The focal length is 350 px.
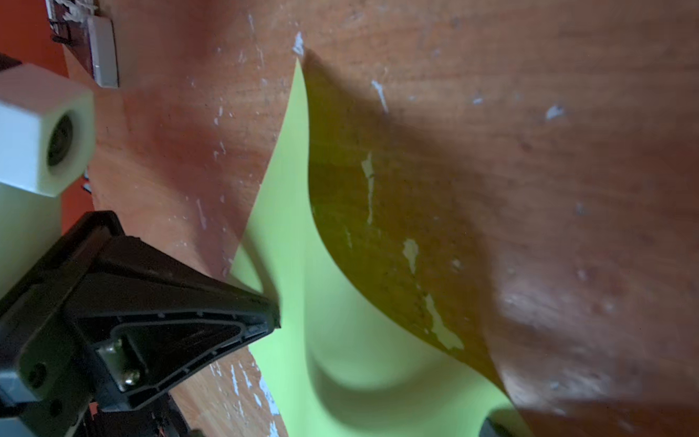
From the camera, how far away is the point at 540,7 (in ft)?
0.24

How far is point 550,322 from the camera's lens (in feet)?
0.26

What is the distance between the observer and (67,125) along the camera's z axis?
0.13 metres

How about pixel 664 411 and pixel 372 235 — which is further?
pixel 372 235

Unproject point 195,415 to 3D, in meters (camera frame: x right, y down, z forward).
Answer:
(-0.144, 0.172, 0.316)

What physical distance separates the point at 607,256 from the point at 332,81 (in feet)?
0.29

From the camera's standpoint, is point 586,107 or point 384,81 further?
point 384,81

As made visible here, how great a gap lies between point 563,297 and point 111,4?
14.66 inches

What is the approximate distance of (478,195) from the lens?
0.09 m

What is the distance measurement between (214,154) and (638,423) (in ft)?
0.65

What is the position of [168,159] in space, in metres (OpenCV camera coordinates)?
(-0.128, -0.038, 0.253)

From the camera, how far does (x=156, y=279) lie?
0.16m

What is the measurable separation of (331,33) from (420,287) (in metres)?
0.08

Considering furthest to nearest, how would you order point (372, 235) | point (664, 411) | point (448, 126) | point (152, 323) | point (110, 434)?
1. point (110, 434)
2. point (152, 323)
3. point (372, 235)
4. point (448, 126)
5. point (664, 411)

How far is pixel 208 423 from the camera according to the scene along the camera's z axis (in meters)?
0.29

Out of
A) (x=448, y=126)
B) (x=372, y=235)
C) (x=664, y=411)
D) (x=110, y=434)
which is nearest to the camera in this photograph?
(x=664, y=411)

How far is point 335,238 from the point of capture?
13.0cm

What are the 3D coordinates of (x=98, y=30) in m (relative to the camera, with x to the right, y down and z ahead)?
(-0.211, -0.146, 0.305)

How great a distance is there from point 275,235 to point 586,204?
0.397ft

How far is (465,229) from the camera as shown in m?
0.09

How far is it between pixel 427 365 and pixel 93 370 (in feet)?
0.48

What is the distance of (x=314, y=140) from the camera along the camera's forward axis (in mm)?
131

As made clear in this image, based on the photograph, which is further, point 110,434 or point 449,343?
point 110,434
